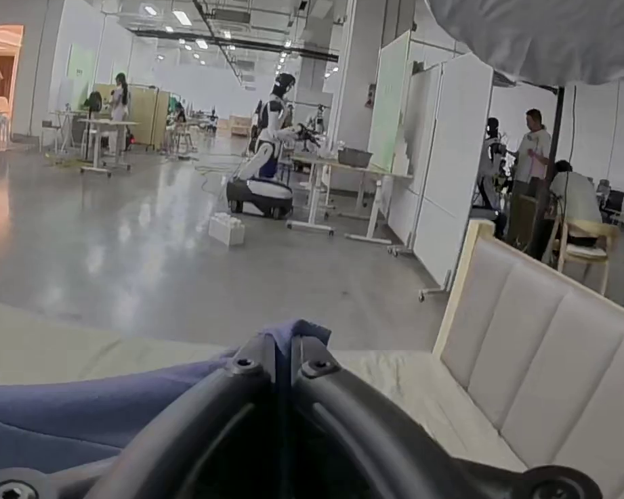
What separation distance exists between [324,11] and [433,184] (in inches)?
195.58

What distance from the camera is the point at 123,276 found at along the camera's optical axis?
87.37 inches

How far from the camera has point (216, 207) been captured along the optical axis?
4169 millimetres

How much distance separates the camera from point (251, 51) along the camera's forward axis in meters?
6.405

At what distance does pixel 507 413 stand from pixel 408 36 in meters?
3.573

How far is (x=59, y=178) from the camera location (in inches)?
162.81

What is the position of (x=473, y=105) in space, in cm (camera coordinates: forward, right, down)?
(242.0, 115.0, -96.0)

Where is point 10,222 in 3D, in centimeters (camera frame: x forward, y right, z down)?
(256.8, -250.7, -11.4)

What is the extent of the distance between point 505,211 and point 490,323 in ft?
14.899

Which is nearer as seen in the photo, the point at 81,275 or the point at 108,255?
the point at 81,275

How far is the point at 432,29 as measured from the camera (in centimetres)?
562.4

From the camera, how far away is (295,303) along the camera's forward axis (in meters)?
2.341

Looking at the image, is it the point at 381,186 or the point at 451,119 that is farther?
the point at 381,186

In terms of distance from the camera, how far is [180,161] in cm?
631.0

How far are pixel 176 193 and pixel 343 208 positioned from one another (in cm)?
215.6

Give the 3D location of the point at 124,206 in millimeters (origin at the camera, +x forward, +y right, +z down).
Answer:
(3627, -1923, -394)

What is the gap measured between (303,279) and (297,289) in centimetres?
17.3

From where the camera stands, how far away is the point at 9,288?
1.697 m

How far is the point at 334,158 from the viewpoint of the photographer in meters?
3.841

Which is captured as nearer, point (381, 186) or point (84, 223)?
point (84, 223)

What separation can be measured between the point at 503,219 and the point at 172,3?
7.080 meters

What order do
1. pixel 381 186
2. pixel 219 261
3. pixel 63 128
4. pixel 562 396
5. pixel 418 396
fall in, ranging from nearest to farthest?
pixel 562 396, pixel 418 396, pixel 219 261, pixel 381 186, pixel 63 128

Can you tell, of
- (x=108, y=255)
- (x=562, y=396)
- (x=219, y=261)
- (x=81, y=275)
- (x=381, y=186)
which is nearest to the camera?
(x=562, y=396)
